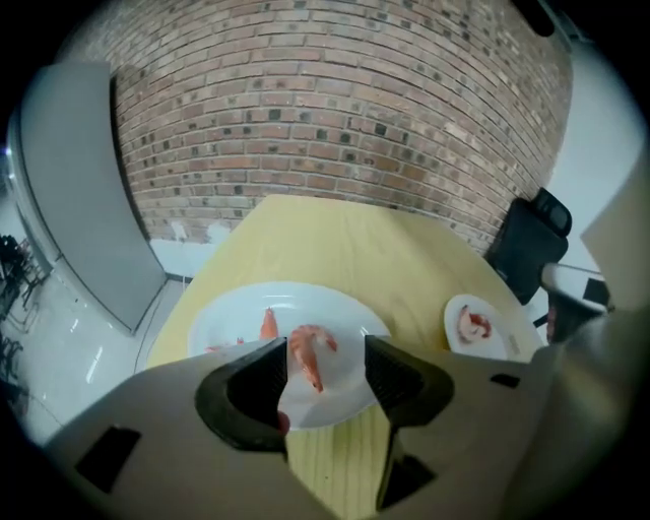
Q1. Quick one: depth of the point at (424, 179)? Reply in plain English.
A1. Approximately 21.2 inches.

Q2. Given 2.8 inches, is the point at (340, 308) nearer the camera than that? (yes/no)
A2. no

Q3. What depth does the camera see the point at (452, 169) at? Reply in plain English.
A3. 19.4 inches or so.

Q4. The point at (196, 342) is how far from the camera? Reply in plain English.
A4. It's roughly 3.8 inches from the lens.

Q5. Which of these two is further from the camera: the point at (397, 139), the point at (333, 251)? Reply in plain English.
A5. The point at (397, 139) lies farther out.

